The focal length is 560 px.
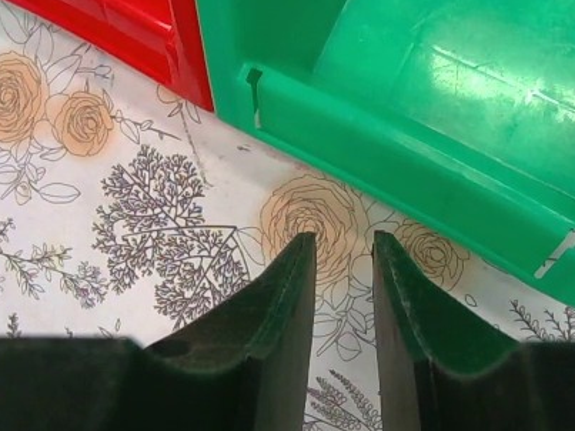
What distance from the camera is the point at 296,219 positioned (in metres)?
0.20

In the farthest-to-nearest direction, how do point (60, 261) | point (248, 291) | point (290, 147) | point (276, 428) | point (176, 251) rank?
point (60, 261)
point (176, 251)
point (290, 147)
point (248, 291)
point (276, 428)

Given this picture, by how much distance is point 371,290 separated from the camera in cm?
19.1

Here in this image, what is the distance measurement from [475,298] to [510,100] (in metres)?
0.07

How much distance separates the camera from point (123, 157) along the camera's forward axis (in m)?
0.23

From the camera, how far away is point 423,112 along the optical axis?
7.11 inches

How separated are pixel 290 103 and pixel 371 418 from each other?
0.11 metres

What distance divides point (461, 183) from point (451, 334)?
2.55 inches

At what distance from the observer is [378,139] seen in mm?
143

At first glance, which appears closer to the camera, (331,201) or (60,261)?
(331,201)

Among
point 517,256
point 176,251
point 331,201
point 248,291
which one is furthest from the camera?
point 176,251

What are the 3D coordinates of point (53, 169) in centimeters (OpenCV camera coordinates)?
(-9.6, -2.0, 24.1)

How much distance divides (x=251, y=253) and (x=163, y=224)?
0.04 m

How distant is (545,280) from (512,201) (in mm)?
24

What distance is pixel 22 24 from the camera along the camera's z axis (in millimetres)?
245

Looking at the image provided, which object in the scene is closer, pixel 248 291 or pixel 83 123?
pixel 248 291

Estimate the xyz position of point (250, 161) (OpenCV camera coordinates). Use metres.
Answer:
(-0.013, -0.020, 0.206)

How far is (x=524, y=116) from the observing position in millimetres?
169

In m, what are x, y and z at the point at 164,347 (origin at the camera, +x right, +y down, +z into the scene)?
(-0.016, 0.017, 0.077)

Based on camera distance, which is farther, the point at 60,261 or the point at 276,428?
the point at 60,261

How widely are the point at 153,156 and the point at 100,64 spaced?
4.5 centimetres

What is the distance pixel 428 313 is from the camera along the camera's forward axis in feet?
0.30

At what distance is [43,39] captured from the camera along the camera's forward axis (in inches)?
9.47
